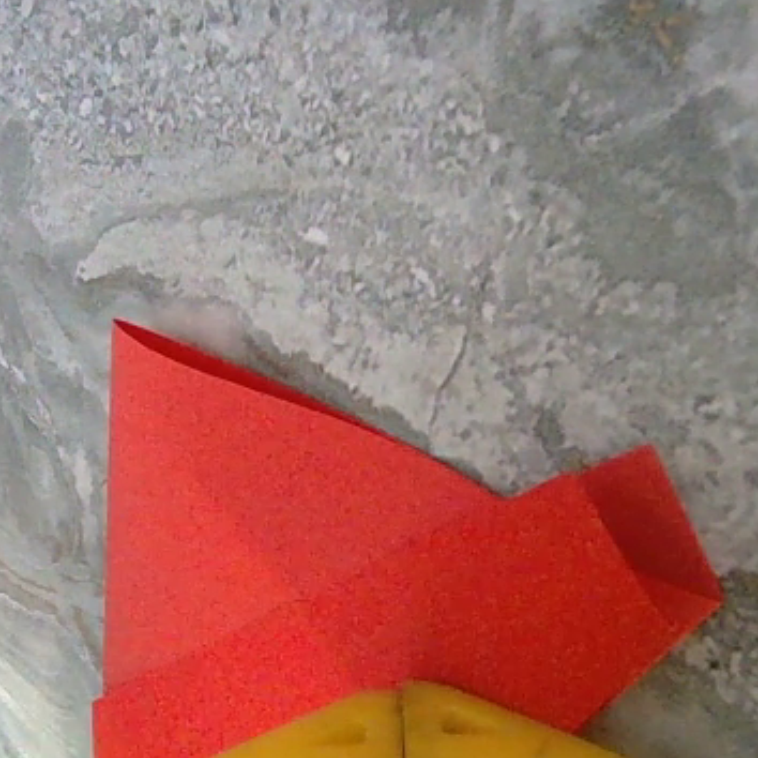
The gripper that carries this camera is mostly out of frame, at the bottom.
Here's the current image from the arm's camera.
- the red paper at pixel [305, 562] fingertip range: 2 centimeters.
